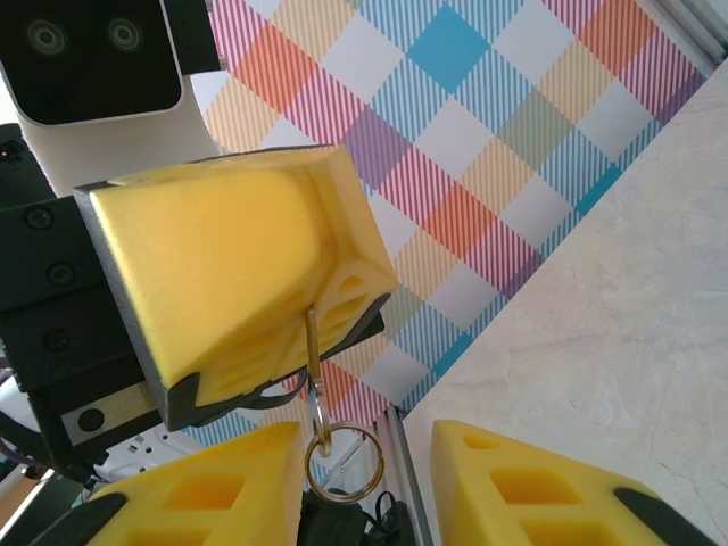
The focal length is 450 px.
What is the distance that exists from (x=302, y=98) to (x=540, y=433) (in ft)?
1.725

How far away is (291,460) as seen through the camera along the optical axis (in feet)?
0.263

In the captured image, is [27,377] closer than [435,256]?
Yes

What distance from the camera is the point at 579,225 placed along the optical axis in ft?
2.076

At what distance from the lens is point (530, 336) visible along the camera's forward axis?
0.567 metres

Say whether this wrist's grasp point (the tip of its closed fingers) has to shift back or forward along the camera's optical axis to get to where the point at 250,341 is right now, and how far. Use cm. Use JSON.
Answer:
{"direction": "back", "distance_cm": 2.0}

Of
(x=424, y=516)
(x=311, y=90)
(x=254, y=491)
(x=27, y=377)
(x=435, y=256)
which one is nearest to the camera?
(x=254, y=491)

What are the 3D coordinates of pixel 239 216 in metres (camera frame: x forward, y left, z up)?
(0.066, 0.018, 0.009)

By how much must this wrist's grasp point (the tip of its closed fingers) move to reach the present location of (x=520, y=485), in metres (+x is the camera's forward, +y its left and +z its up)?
(-0.022, -0.024, 0.001)

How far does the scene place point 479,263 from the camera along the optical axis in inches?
28.25

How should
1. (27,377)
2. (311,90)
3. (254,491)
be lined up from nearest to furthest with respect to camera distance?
1. (254,491)
2. (27,377)
3. (311,90)

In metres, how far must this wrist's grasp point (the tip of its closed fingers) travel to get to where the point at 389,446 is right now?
0.634

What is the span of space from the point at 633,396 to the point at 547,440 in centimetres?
9.3

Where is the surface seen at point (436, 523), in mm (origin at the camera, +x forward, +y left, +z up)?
(505, -88, -284)

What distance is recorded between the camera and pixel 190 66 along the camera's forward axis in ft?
0.444

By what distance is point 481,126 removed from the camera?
2.178ft

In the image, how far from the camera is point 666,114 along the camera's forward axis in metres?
0.677

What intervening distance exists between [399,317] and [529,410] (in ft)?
0.938

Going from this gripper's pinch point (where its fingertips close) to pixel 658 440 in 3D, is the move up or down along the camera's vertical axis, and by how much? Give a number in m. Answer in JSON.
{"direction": "down", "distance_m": 0.095}

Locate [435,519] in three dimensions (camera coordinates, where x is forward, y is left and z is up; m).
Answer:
(0.509, -0.088, -0.281)

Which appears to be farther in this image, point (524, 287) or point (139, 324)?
point (524, 287)

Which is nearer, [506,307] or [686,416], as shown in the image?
[686,416]

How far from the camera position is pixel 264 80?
62.7 cm

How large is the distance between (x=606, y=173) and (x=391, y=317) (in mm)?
407

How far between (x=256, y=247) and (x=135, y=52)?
0.308 feet

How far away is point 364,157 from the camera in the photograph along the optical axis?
665 mm

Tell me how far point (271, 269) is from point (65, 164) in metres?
0.097
